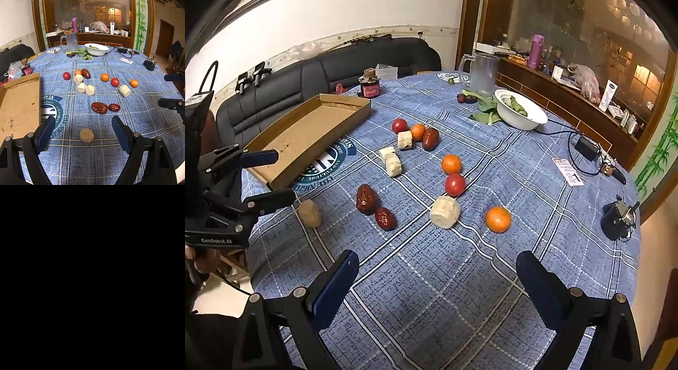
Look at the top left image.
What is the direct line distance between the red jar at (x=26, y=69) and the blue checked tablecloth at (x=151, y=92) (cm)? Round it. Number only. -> 58
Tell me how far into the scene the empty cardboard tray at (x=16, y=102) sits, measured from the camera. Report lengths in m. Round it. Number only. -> 0.22
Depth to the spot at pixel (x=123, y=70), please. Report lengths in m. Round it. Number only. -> 0.40
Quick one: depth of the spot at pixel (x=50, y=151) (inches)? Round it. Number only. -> 6
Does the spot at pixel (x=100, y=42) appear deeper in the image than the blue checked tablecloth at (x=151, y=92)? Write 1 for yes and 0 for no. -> 1
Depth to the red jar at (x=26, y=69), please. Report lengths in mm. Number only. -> 336
